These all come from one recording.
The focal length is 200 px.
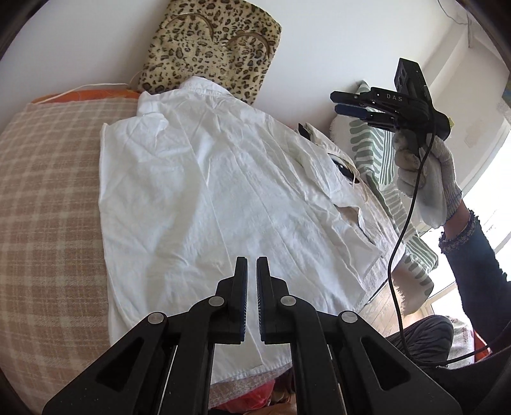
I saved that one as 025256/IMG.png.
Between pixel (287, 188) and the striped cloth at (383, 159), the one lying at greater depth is the striped cloth at (383, 159).
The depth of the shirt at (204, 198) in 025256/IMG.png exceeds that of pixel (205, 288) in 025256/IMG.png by 7.0 cm.
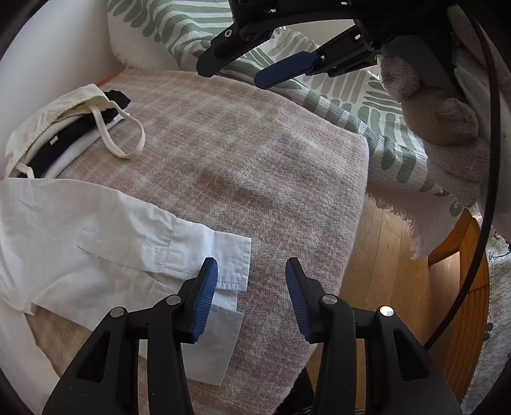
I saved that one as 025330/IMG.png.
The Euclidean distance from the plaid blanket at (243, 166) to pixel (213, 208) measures 4.7 cm.
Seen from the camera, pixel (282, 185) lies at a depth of 15.7 cm.
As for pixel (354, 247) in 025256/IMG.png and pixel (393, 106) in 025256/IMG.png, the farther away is pixel (354, 247) in 025256/IMG.png.
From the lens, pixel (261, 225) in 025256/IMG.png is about 26.5 cm away.
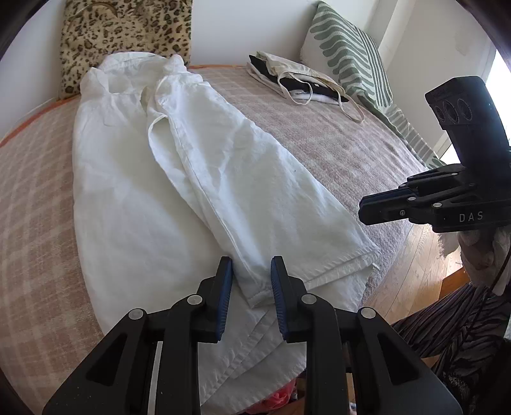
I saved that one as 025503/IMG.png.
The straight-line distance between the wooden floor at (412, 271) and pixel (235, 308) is 93.3 cm.
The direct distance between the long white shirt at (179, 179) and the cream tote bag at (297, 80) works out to 37.7 cm.
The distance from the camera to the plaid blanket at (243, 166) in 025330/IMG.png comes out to 16.1 cm.
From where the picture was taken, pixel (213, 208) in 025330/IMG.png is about 14.0 cm away.
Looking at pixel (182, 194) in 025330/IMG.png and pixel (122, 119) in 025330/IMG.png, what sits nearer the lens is pixel (182, 194) in 025330/IMG.png.
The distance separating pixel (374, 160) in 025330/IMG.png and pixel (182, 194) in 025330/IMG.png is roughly 29.2 cm.
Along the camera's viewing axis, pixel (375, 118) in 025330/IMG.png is 40.5 cm out.
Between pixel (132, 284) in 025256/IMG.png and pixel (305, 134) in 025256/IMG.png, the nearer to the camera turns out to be pixel (132, 284) in 025256/IMG.png.
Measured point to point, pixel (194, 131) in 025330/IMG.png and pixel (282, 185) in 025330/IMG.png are 10.8 cm apart.
